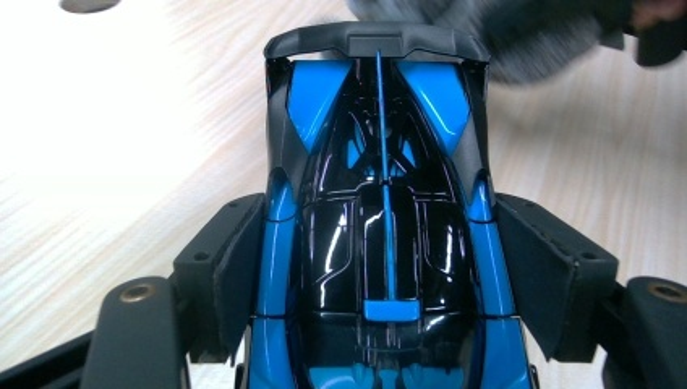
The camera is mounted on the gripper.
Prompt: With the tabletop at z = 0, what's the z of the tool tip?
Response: 6.9 centimetres

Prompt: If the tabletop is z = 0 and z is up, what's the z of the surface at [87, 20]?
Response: 0.0 centimetres

